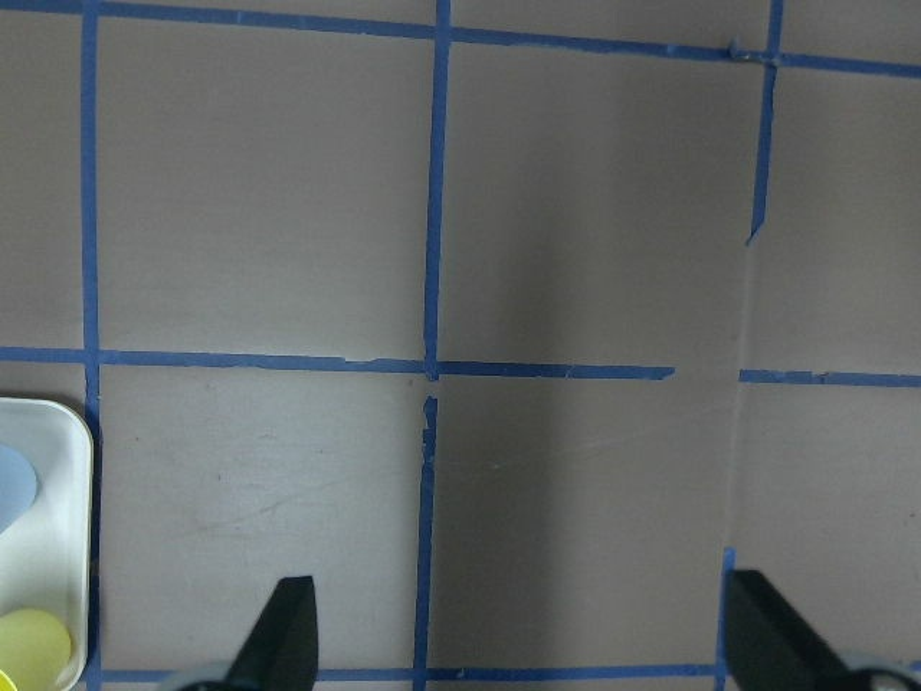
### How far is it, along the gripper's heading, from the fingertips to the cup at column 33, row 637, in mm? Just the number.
272

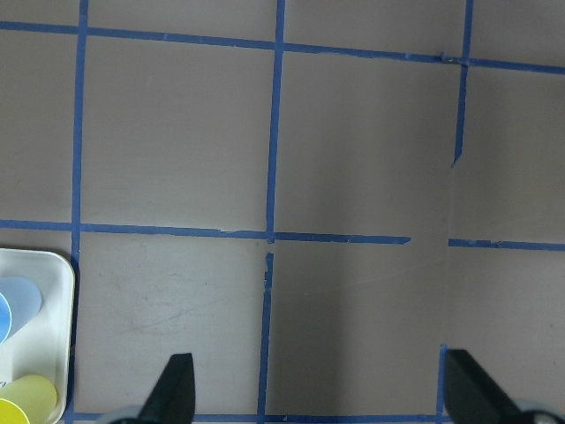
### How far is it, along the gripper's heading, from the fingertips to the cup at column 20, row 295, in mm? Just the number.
288

